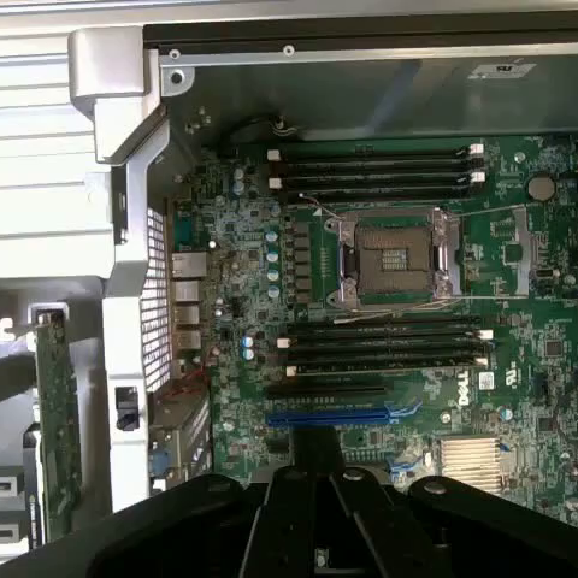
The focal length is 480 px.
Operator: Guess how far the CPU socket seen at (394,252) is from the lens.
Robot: approx. 13.9 in
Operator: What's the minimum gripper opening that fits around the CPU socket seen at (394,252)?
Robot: approx. 3.3 in
